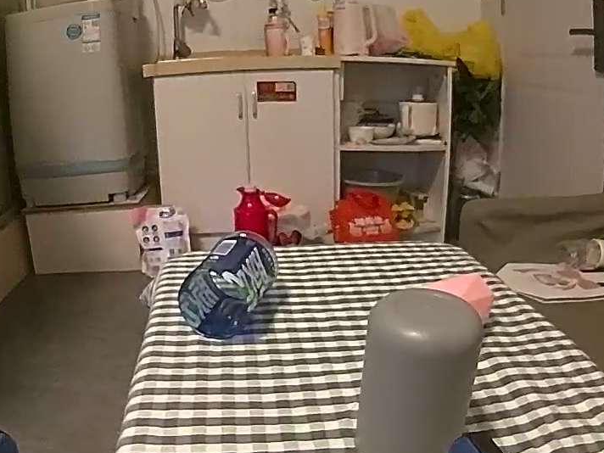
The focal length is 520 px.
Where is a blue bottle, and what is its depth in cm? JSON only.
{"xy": [219, 296], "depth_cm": 45.6}
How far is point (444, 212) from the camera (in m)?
2.157
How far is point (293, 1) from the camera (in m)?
2.095
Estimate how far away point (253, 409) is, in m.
0.373
